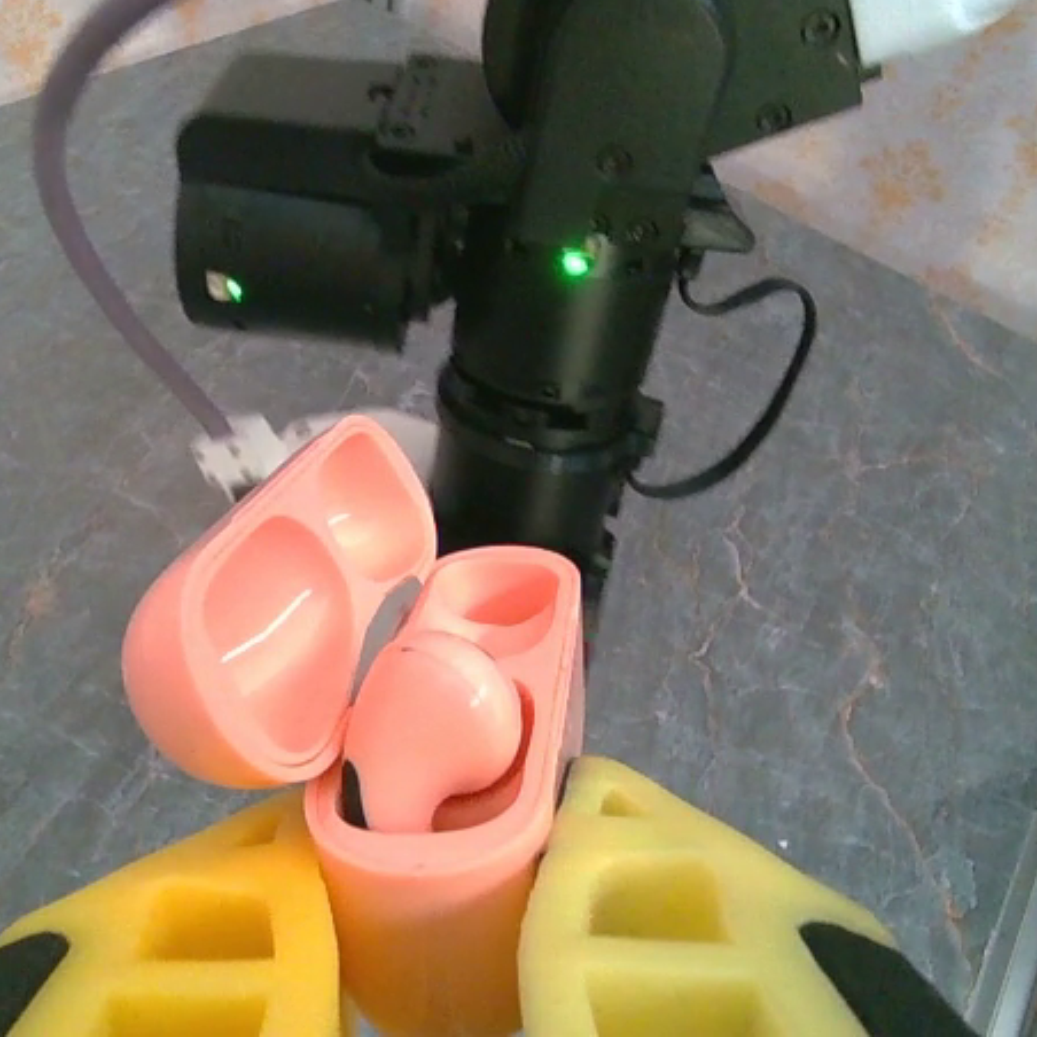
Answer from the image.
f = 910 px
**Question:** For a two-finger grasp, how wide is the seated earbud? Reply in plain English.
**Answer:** Approximately 1.5 centimeters.

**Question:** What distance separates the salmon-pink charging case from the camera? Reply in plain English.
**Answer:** Estimated at 7.8 centimeters.

